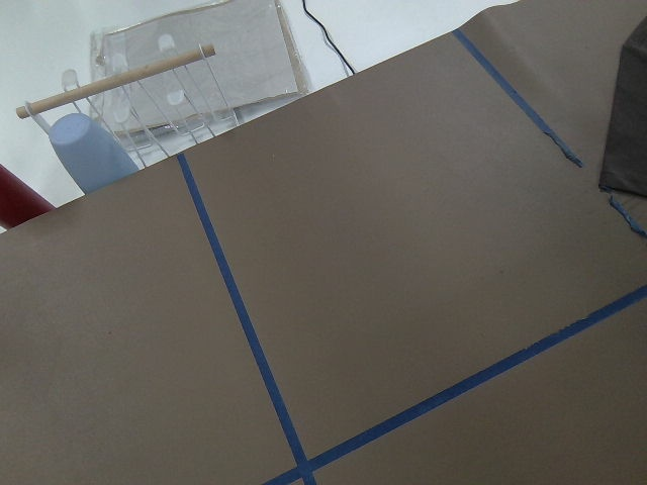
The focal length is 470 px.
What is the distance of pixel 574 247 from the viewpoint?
1.583ft

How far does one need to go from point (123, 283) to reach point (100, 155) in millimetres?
168

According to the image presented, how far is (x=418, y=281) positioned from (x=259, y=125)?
11.32 inches

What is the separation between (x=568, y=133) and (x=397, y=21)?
396mm

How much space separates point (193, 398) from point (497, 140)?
17.26 inches

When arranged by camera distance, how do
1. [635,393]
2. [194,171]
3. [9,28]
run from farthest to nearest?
[9,28] > [194,171] > [635,393]

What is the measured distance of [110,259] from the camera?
0.543 m

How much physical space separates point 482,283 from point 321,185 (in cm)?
21.1

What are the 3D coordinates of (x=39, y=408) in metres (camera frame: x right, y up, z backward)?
(-0.290, -0.167, -0.478)

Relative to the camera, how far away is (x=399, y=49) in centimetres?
77.4

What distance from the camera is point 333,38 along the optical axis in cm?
80.2

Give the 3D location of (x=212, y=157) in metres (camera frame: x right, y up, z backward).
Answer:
(-0.140, 0.111, -0.591)

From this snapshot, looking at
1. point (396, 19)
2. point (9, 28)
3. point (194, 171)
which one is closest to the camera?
point (194, 171)

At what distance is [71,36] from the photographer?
2.742ft

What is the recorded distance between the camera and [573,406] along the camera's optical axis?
0.419 meters

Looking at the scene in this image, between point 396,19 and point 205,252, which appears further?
point 396,19

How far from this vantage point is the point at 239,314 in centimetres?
49.6

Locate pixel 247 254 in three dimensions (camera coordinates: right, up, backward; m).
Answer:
(-0.086, -0.010, -0.526)

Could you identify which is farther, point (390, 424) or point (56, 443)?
point (56, 443)

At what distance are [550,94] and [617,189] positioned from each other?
144mm

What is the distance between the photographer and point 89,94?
0.578m

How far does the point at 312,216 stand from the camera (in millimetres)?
536

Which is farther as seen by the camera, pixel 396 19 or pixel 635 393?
pixel 396 19
